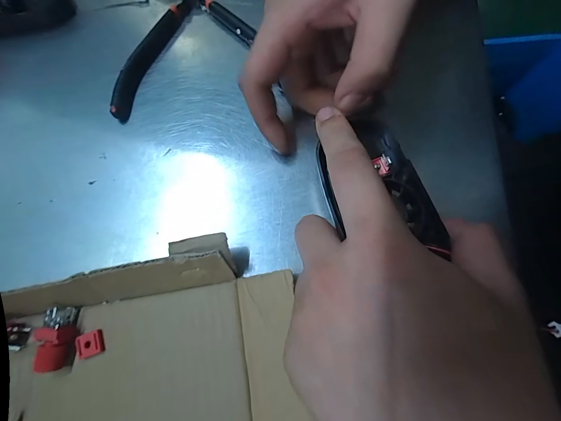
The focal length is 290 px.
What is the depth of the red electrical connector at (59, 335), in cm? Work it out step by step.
Endpoints: (56, 306), (56, 370)
Actual span ≈ 3.7 cm
Span in pixels = 370 − 306 = 64 px
Distance = focal length × actual span / span in pixels = 290 × 3.7 / 64 = 16.8 cm
